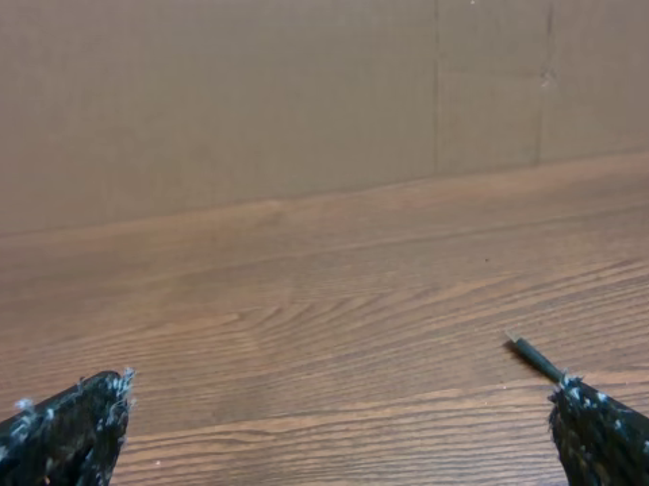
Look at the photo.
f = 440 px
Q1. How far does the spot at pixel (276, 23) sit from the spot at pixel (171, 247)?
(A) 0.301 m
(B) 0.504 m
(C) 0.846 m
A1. A

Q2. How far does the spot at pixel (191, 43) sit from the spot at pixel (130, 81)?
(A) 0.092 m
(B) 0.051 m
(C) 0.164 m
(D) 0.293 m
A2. A

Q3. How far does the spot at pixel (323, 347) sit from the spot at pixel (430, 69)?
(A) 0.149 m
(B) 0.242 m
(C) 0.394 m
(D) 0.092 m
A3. C

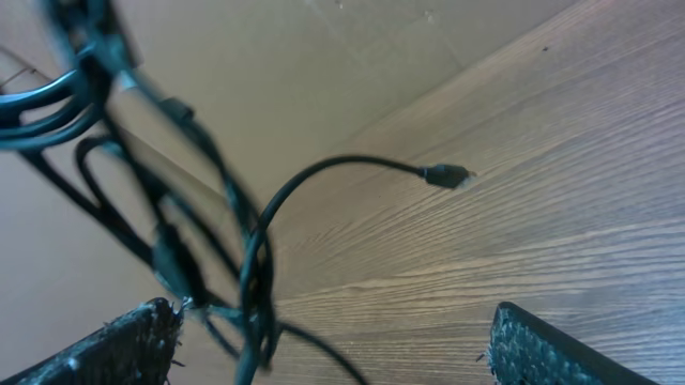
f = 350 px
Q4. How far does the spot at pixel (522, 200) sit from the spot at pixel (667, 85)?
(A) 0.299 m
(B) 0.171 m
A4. B

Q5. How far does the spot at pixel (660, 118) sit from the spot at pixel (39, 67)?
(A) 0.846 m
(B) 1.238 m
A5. B

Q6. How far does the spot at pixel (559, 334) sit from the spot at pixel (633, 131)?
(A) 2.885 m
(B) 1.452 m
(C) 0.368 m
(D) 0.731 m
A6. C

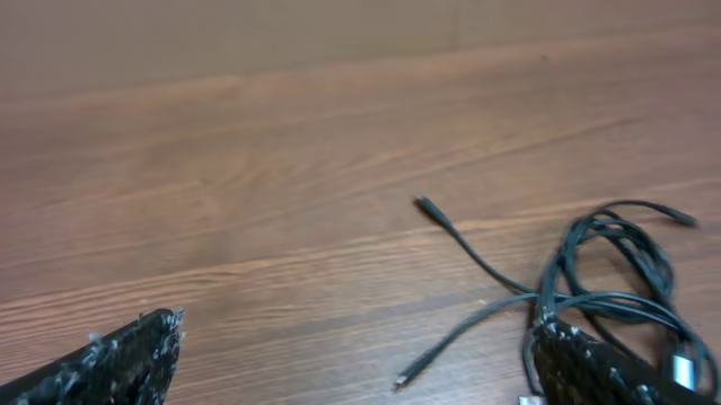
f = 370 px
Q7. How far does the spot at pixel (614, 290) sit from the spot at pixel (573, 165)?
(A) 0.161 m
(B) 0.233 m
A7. A

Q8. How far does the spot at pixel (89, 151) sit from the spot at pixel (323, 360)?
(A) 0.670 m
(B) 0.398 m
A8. B

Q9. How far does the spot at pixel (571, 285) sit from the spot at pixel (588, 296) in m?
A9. 0.016 m

